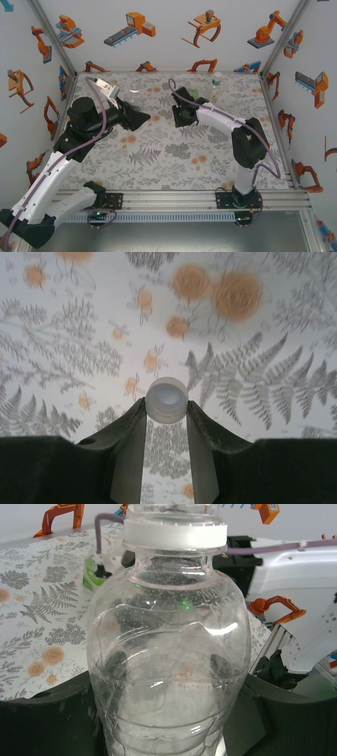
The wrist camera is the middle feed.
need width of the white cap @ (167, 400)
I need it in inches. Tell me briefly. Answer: The real-world width of the white cap @ (167, 400) is close to 1.2 in.
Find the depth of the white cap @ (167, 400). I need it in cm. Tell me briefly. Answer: The white cap @ (167, 400) sits 14.4 cm from the camera.
